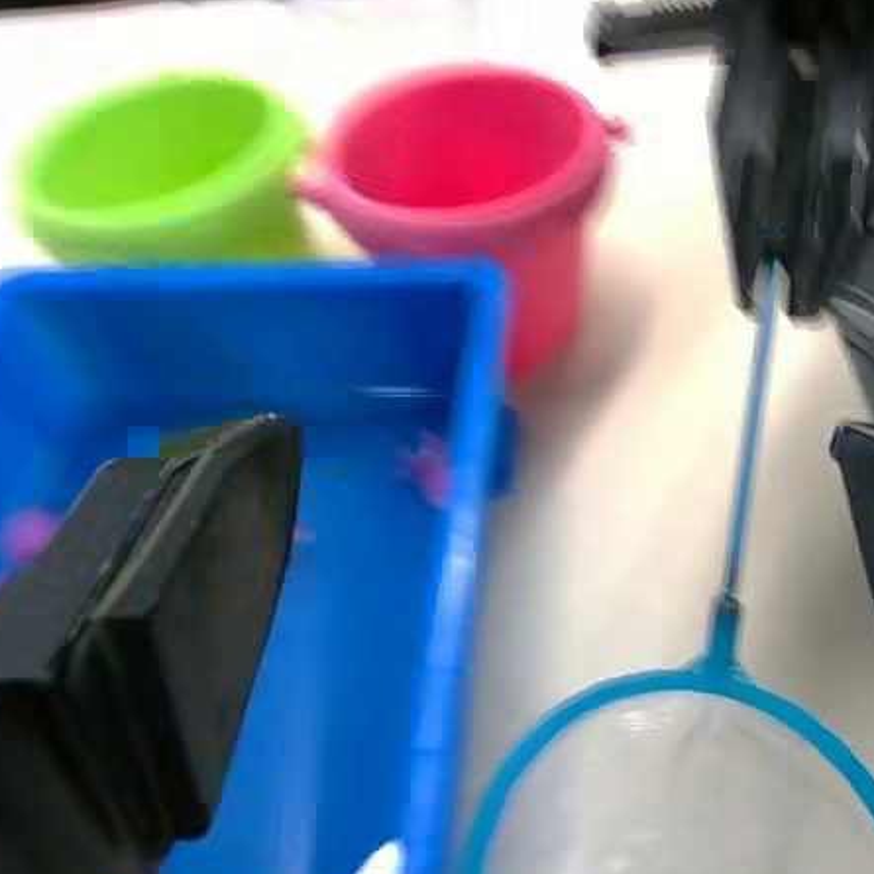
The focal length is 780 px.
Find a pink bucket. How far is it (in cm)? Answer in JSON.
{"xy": [472, 158], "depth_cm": 33.4}
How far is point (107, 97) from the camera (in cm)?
32.5
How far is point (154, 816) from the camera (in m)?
0.07
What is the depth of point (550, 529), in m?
0.28
